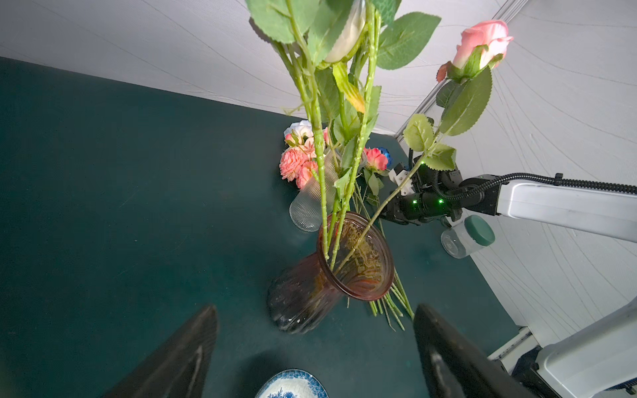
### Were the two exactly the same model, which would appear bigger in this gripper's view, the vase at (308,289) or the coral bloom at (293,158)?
the vase

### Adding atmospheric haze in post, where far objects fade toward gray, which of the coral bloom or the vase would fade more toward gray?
the coral bloom

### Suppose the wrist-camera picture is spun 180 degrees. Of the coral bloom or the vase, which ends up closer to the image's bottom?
the coral bloom

